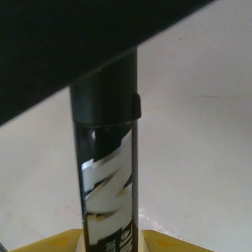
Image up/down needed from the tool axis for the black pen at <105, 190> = up
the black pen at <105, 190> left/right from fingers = left by 0.2 cm
